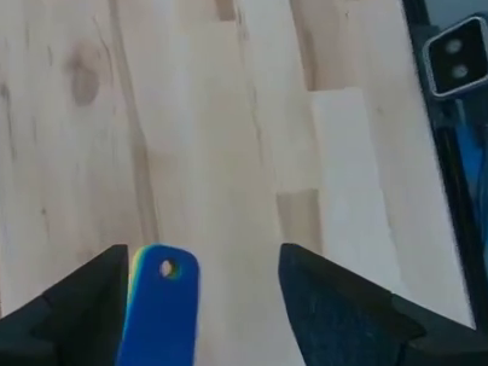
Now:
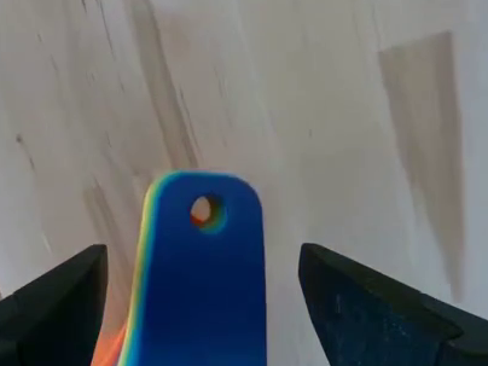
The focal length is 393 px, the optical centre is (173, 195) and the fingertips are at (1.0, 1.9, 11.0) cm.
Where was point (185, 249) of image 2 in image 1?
[155, 292]
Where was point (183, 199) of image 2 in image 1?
[155, 260]
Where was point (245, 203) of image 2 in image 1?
[191, 267]
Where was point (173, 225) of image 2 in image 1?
[149, 275]
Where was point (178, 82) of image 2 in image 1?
[155, 191]
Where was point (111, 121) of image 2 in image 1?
[108, 208]
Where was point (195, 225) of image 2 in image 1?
[161, 277]
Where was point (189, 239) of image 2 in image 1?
[157, 285]
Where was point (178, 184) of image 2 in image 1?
[154, 251]
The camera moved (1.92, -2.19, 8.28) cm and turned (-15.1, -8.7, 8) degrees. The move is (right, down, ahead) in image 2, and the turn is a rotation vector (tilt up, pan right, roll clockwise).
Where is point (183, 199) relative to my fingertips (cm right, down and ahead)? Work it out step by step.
Match in image 1: (155, 260)
Lens distortion: small
Without the rotation = (155, 260) rotated by (15.1, 8.7, -8) degrees = (217, 154)
Disparity in y = 154 - 199 = -45 px
Pixels from centre = 154 - 195 = -41 px
Depth = (focal length · move down - pixels from centre · move ahead) / disparity = (393 · (-2.19) - (-41) · 8.28) / (-45) = (-860.67 - (-339.48)) / (-45) = -521.19 / (-45) = 11.6 cm
Right of the camera = (x - centre x) · depth / focal length = (183 - 173) · 11.6 / 393 = 0.3 cm
Down from the camera = (y - centre y) · depth / focal length = (199 - 195) · 11.6 / 393 = 0.1 cm
From the fingertips = (right, down, depth) - fingertips = (0.3, 0.1, 11.6) - (1.0, 1.9, 11.0) = (-0.7, -1.8, 0.6) cm
Is that point where the fingertips would close? maybe
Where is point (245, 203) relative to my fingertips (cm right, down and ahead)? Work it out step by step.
Match in image 1: (191, 267)
Lens distortion: small
Without the rotation = (191, 267) rotated by (15.1, 8.7, -8) degrees = (254, 156)
Disparity in y = 156 - 203 = -47 px
Pixels from centre = 156 - 195 = -39 px
Depth = (focal length · move down - pixels from centre · move ahead) / disparity = (393 · (-2.19) - (-39) · 8.28) / (-47) = (-860.67 - (-322.92)) / (-47) = -537.75 / (-47) = 11.4 cm
Right of the camera = (x - centre x) · depth / focal length = (245 - 173) · 11.4 / 393 = 2.1 cm
Down from the camera = (y - centre y) · depth / focal length = (203 - 195) · 11.4 / 393 = 0.2 cm
From the fingertips = (right, down, depth) - fingertips = (2.1, 0.2, 11.4) - (1.0, 1.9, 11.0) = (1.1, -1.7, 0.4) cm
Is that point where the fingertips would close? maybe
